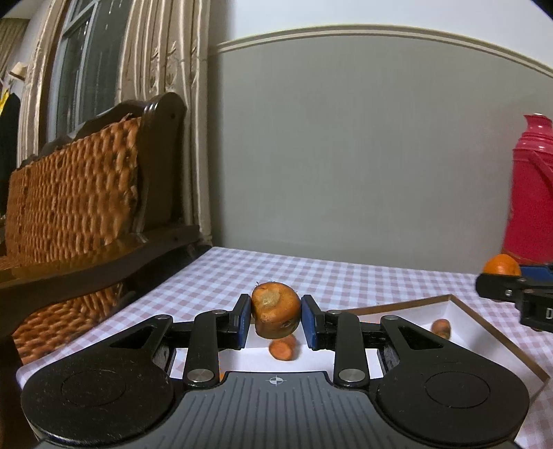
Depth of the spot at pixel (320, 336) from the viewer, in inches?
Close to 3.9 inches.
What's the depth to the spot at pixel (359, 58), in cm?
Close to 45.4 centimetres.
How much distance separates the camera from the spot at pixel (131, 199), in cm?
49.6 centimetres.
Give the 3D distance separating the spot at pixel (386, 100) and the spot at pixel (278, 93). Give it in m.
Around 0.247 metres.
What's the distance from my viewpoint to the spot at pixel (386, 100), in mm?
465 millimetres or so.
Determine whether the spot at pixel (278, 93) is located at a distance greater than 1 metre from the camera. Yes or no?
No.
